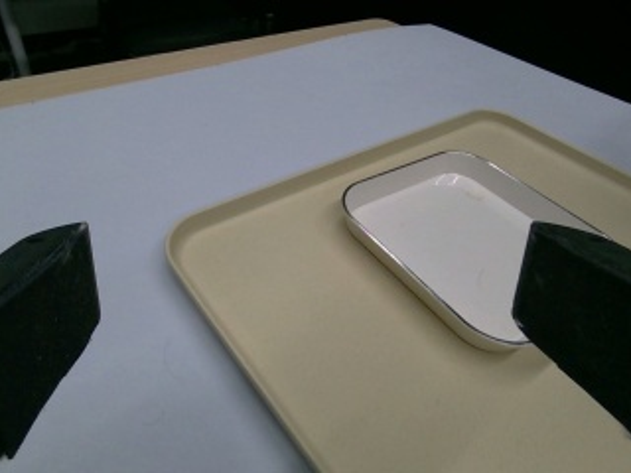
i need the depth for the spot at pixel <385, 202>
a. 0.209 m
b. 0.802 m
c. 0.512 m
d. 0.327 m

d.

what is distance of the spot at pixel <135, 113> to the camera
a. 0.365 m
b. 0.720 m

a.

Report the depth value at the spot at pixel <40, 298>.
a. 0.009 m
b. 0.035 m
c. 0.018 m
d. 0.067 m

d.

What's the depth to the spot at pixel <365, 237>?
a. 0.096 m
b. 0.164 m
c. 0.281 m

c.

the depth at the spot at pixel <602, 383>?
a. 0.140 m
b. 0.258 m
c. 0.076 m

c.

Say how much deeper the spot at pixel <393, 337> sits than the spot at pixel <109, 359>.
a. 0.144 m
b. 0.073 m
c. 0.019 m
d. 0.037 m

d.

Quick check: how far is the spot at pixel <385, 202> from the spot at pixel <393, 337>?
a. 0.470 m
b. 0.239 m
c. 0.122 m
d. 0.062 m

c.

